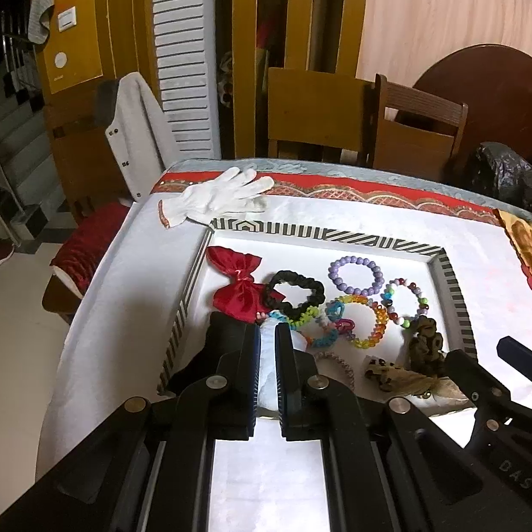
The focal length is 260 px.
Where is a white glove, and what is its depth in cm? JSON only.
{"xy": [233, 191], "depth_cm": 41.8}
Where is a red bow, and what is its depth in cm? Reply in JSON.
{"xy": [238, 299], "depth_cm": 26.4}
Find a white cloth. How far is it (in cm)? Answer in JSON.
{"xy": [139, 133], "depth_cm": 69.6}
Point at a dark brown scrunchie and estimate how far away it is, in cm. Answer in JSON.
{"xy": [316, 297], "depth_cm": 29.5}
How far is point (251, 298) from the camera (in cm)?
27.3
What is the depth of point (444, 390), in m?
0.20
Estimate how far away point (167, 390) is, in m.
0.20
